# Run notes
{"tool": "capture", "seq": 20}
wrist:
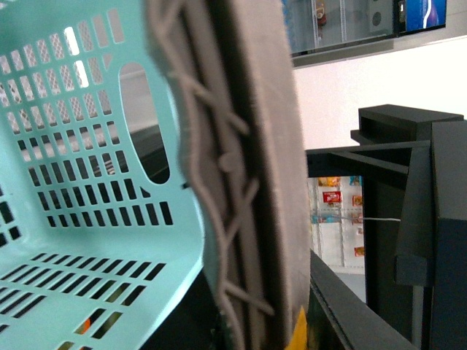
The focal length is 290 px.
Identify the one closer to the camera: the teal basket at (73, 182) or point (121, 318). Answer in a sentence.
Of point (121, 318) and the teal basket at (73, 182), the one nearer the lens is point (121, 318).
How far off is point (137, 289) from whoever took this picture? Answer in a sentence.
The camera is separated from point (137, 289) by 24.1 cm.
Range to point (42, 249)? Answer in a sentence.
From where the picture was taken, point (42, 249) is about 31.7 cm away.
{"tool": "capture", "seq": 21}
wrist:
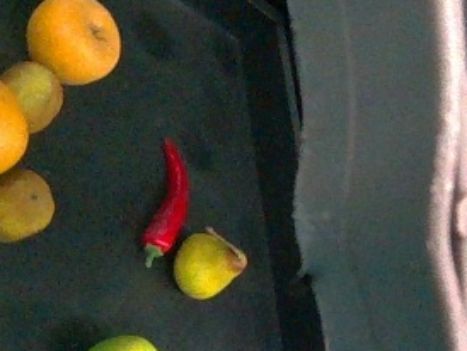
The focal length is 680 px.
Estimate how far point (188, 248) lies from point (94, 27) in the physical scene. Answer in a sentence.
Measured point to point, point (94, 27) and point (188, 248) are 24.5 cm apart.
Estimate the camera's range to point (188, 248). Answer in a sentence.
The distance from the camera to point (188, 248) is 75.3 cm.
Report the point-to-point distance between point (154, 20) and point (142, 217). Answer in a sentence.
As the crow flies, point (154, 20) to point (142, 217) is 25.8 cm.
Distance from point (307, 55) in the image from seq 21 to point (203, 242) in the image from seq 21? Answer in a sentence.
The vector from point (203, 242) in the image from seq 21 to point (307, 55) in the image from seq 21 has a length of 69.3 cm.
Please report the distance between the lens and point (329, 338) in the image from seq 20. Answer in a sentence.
From the lens, point (329, 338) in the image from seq 20 is about 6.6 cm away.
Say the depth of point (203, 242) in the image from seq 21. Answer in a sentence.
The scene depth at point (203, 242) in the image from seq 21 is 75.5 cm.
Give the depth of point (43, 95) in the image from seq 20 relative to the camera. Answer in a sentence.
The estimated depth of point (43, 95) in the image from seq 20 from the camera is 27.1 cm.
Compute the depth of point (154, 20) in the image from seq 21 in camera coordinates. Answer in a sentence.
The range from the camera to point (154, 20) in the image from seq 21 is 86.2 cm.
